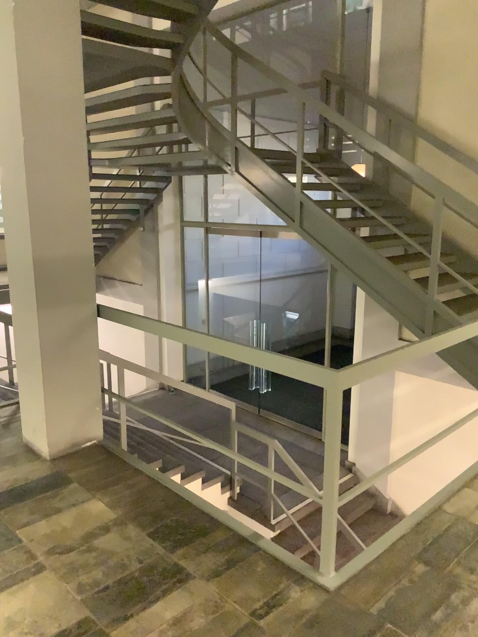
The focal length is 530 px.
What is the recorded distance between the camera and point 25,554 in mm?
2307

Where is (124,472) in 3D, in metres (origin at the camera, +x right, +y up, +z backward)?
(-0.65, -0.92, -3.01)

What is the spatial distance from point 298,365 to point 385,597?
3.18ft

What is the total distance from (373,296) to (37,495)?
2.86 meters

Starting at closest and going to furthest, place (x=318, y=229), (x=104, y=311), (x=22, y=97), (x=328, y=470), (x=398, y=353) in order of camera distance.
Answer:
1. (x=328, y=470)
2. (x=398, y=353)
3. (x=22, y=97)
4. (x=104, y=311)
5. (x=318, y=229)

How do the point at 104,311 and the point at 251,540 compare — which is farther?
the point at 104,311

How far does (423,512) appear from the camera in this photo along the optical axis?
260 centimetres

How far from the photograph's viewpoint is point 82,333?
126 inches

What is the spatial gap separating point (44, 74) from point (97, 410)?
200 cm

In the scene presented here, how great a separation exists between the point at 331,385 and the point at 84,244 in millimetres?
1781

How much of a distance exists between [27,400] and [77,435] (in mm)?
397

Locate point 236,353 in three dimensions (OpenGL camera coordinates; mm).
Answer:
(-7, -186, -2348)

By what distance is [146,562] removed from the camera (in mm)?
2264

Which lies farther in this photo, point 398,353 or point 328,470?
point 398,353

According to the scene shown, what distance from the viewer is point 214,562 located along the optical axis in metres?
2.27

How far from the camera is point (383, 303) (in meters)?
4.26

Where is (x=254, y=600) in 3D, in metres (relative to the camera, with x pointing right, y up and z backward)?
(0.06, -1.13, -2.07)

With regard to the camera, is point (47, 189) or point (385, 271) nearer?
point (47, 189)

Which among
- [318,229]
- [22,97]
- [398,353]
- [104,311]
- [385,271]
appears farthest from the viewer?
[318,229]

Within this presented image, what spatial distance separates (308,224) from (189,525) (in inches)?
115

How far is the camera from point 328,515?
212cm

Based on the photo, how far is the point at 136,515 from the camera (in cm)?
260

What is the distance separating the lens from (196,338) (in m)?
2.63
